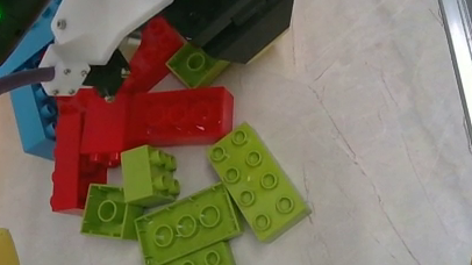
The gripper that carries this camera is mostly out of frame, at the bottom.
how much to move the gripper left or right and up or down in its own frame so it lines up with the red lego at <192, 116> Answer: Move 3.1cm left and 7.5cm down.
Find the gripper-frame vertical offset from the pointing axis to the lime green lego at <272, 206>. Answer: Move the gripper 10.1cm down.
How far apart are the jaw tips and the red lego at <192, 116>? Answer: Estimated at 19.9cm.
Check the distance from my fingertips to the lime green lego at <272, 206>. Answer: About 16.5cm from the lime green lego at <272, 206>.
